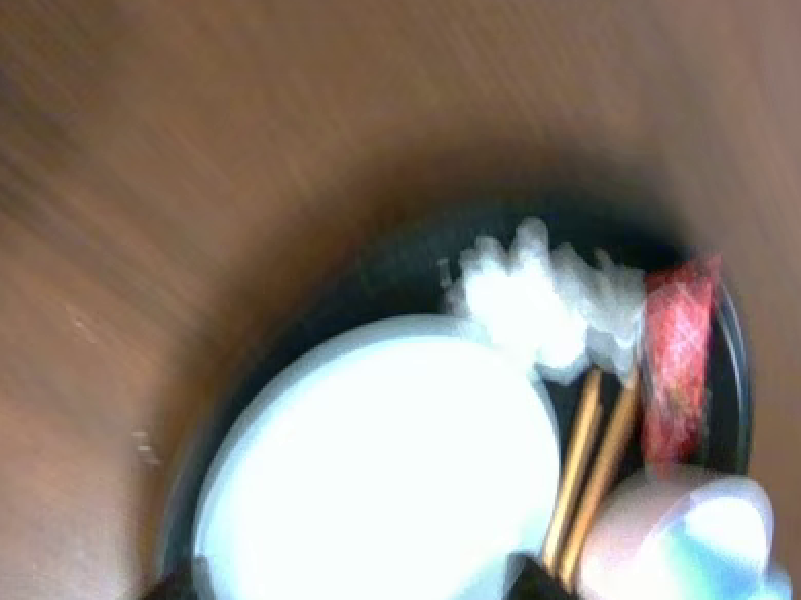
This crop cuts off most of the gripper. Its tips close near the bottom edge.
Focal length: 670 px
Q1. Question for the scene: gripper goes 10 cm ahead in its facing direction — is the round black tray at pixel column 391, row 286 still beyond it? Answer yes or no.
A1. Yes

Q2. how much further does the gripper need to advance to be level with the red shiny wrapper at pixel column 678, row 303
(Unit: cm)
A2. 24 cm

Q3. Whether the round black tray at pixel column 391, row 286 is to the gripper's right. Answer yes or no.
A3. Yes

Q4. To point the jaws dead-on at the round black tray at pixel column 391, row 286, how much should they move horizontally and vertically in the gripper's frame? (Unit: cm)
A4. Right: 1 cm, down: 3 cm

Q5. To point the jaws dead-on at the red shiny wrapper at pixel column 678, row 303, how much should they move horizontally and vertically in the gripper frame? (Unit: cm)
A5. Right: 16 cm, down: 5 cm

